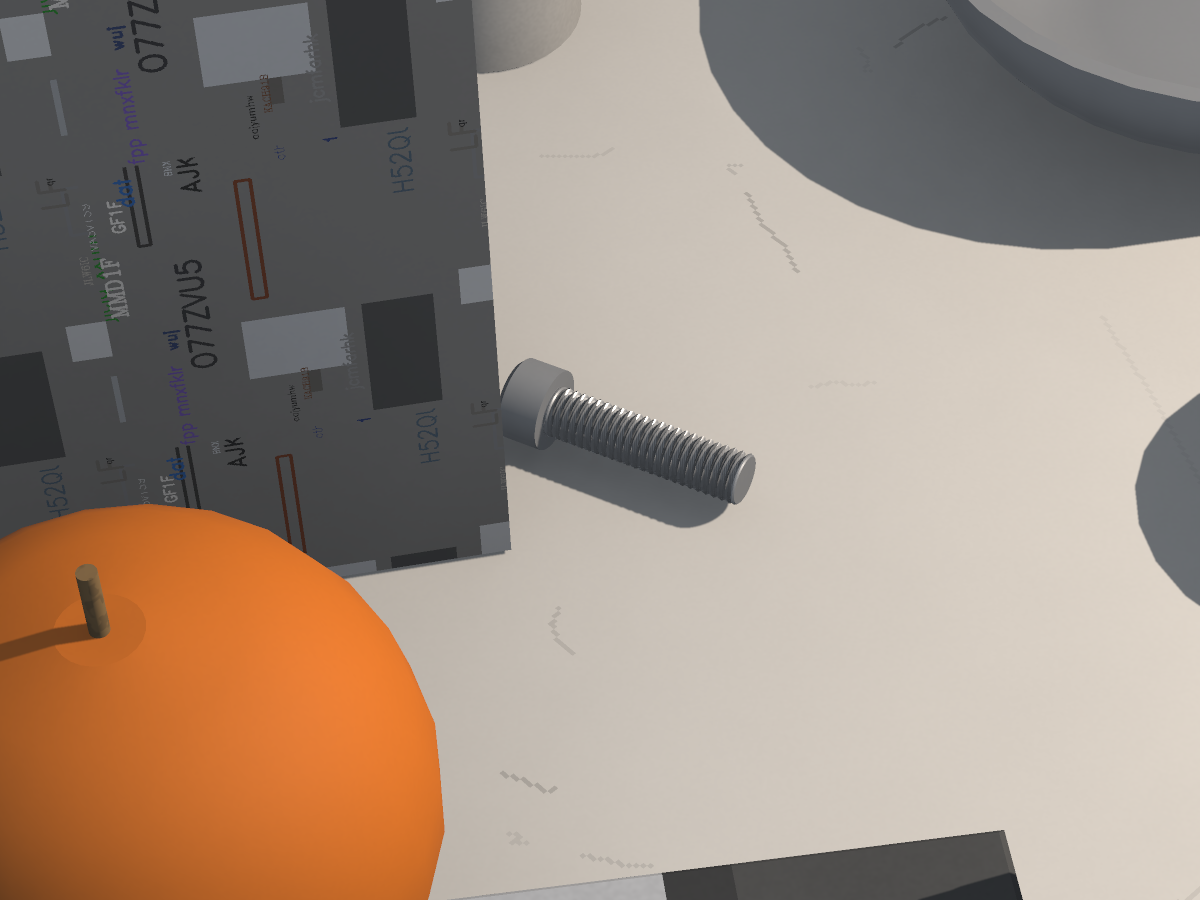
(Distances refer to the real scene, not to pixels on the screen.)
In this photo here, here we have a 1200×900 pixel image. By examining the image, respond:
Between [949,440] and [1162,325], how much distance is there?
0.135 feet

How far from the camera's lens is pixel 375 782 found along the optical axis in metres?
0.359

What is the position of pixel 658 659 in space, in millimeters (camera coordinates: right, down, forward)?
(8, 29, 436)

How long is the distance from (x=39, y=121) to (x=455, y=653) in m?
0.104

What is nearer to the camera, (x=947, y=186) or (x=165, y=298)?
(x=165, y=298)

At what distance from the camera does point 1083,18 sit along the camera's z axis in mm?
520

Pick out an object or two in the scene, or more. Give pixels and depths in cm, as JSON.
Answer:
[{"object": "bolt", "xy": [617, 433], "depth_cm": 45.3}]

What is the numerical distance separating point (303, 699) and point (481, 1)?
185 mm

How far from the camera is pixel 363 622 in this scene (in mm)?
372

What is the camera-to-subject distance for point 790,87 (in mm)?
516

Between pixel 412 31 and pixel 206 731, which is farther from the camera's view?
pixel 412 31

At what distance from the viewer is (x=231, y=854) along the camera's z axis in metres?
0.346

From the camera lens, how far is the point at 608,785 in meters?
0.422

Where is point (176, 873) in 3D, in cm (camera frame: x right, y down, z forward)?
(-4.7, 4.7, 34.4)

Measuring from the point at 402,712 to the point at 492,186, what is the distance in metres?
0.153

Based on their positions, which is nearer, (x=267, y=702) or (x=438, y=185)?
(x=267, y=702)

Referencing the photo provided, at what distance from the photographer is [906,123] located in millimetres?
510

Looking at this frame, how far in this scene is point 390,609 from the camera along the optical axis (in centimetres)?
44.3
